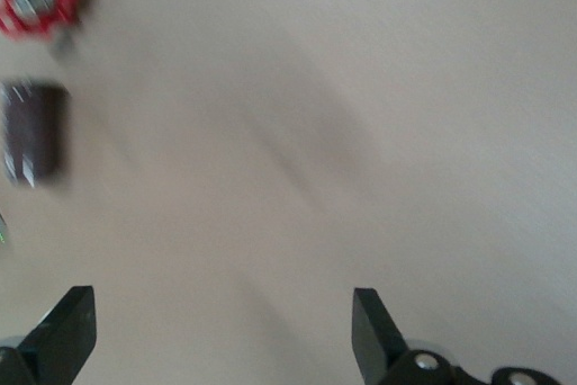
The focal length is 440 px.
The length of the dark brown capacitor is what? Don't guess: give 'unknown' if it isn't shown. around 6.4 centimetres
